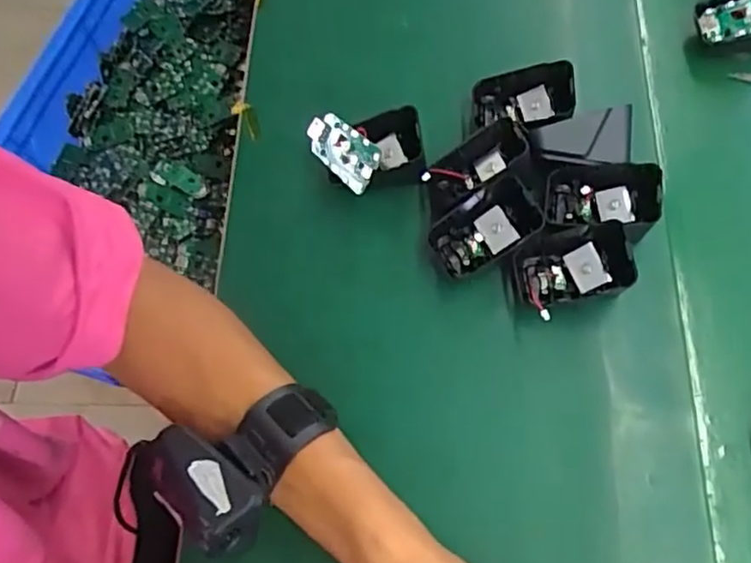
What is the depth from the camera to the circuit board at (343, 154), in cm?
42.5
